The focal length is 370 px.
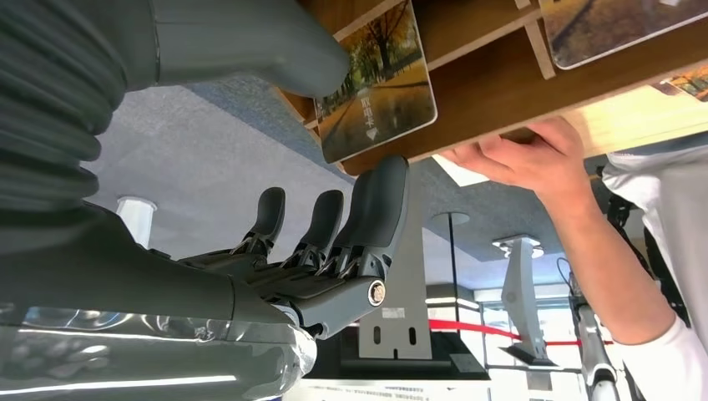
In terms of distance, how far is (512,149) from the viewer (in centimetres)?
32.6

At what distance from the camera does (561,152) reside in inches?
13.20

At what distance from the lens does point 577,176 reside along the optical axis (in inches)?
13.89

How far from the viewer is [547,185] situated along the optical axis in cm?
35.6

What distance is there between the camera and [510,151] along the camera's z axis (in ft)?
1.071
